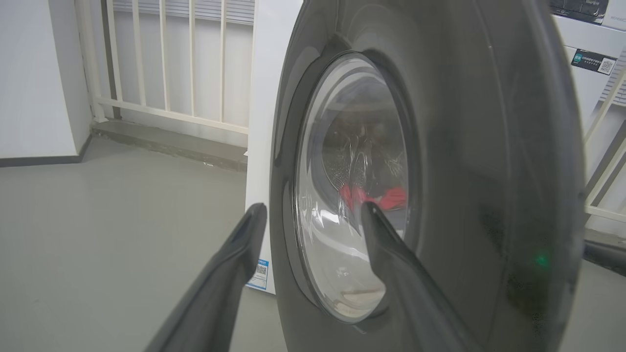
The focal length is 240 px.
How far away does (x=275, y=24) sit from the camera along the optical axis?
1.386ft

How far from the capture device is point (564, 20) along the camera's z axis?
33.5 cm

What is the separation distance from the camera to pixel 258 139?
1.599 feet
